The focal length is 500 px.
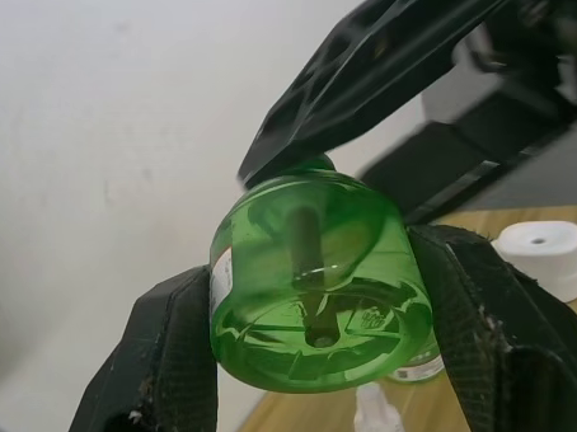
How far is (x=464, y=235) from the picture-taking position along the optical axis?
0.301 feet

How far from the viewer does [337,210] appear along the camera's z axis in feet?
0.325

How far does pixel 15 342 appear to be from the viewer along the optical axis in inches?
9.99

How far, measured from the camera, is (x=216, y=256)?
102 mm

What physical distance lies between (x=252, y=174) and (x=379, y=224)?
0.102 feet

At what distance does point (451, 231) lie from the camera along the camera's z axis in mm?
95

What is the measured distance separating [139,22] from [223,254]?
0.288 metres

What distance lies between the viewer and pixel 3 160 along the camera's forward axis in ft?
0.857

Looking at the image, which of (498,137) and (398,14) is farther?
(498,137)

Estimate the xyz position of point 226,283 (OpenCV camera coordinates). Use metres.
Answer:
(-0.012, 0.013, 0.093)

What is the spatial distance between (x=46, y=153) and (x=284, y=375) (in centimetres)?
23.8

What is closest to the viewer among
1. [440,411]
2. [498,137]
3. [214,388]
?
[214,388]

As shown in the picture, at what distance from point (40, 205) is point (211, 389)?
0.753ft

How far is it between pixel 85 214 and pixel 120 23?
0.416 feet

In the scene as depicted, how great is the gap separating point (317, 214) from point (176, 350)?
3.9 centimetres

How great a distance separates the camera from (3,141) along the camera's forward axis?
0.859 ft

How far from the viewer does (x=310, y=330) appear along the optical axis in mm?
95

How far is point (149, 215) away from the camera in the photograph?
0.339m

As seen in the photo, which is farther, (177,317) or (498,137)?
(498,137)

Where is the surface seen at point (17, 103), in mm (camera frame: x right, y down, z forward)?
(-147, -61, 270)

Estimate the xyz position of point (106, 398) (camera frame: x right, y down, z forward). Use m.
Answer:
(-0.024, 0.024, 0.064)

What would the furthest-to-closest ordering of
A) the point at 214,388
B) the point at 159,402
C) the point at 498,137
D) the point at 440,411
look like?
1. the point at 440,411
2. the point at 498,137
3. the point at 214,388
4. the point at 159,402
